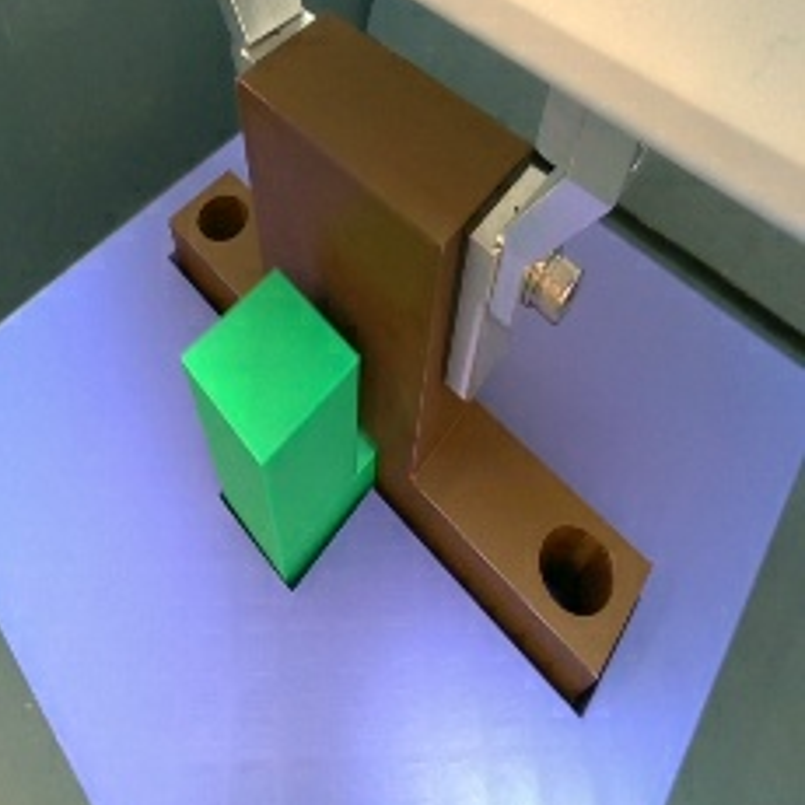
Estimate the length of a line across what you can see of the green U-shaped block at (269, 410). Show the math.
Physical size ≈ 6.3 cm
Endpoints: (203, 339), (355, 504)
Size in pixels = sqrt((355 - 203)^2 + (504 - 339)^2) = 224 px
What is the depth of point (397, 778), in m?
0.14
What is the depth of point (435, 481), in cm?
15.9
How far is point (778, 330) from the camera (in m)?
0.27
